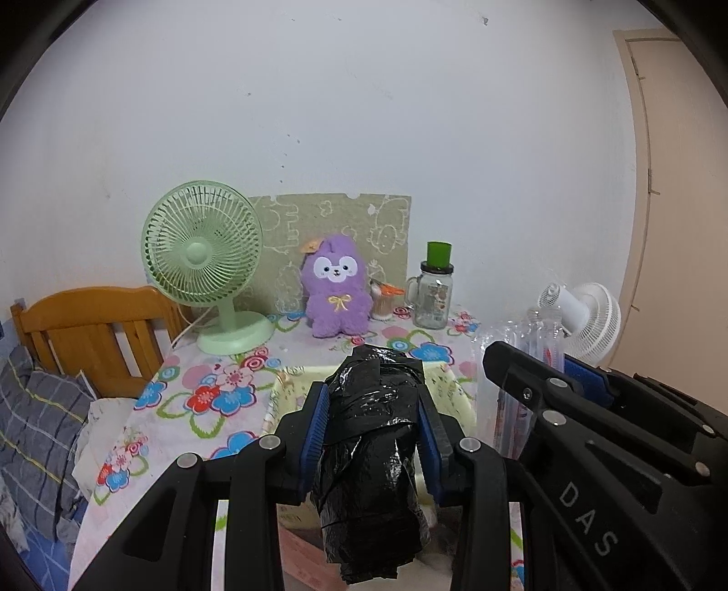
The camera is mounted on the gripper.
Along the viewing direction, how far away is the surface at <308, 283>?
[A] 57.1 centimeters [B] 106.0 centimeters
[A] 57.1 centimeters

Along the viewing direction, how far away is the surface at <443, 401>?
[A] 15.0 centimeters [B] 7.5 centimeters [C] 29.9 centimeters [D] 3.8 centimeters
[C] 29.9 centimeters

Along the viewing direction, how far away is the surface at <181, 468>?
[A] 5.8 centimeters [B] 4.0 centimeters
[A] 5.8 centimeters

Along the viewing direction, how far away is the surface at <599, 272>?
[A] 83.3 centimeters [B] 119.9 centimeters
[A] 83.3 centimeters

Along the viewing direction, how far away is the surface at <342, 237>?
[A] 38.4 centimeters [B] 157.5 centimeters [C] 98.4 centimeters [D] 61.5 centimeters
[D] 61.5 centimeters

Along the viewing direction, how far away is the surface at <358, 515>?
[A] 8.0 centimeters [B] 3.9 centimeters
[A] 8.0 centimeters

